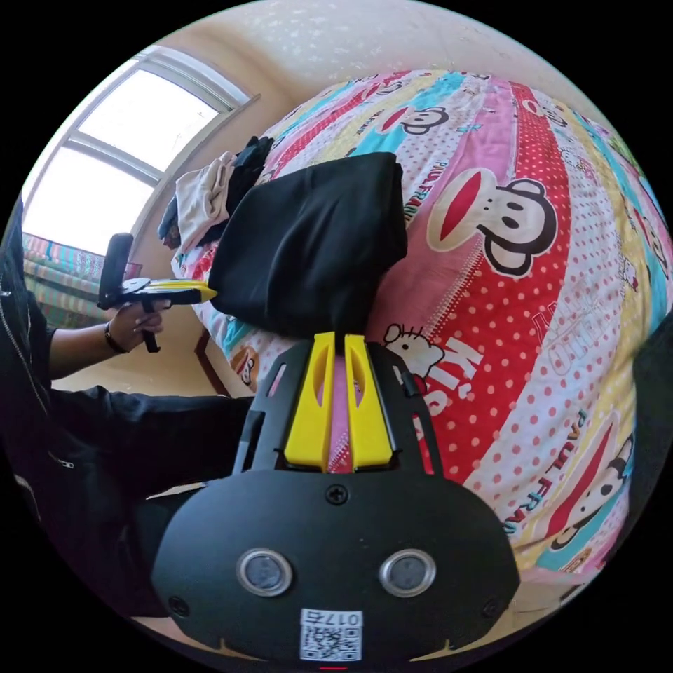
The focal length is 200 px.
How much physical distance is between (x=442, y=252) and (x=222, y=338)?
0.343 meters

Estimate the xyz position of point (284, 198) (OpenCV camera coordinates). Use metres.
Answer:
(-0.067, -0.187, 0.206)

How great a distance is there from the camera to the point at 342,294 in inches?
6.51

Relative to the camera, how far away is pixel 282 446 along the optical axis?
0.062 meters

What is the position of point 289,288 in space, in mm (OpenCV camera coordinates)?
(-48, -56, 188)

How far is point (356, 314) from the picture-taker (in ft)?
0.560

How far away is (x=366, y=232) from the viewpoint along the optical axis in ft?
0.483

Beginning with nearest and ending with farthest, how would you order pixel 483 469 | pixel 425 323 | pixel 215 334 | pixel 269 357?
1. pixel 483 469
2. pixel 425 323
3. pixel 269 357
4. pixel 215 334

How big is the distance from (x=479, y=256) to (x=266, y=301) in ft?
0.757

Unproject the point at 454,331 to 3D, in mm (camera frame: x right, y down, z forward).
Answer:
(103, -11, 154)

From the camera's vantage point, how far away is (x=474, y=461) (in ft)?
0.383

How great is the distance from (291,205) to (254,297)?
0.124m

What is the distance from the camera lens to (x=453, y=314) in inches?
6.25

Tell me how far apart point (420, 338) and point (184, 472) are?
0.496 m

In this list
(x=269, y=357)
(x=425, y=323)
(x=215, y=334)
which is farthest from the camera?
(x=215, y=334)

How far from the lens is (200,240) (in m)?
0.472

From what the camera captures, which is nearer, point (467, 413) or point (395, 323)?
point (467, 413)

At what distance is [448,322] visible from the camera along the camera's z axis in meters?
0.159

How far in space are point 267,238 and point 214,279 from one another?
0.102 meters

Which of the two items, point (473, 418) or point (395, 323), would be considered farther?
point (395, 323)

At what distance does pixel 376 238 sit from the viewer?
0.482 feet

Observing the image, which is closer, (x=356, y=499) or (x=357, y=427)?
(x=356, y=499)

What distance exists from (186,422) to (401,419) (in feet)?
1.442
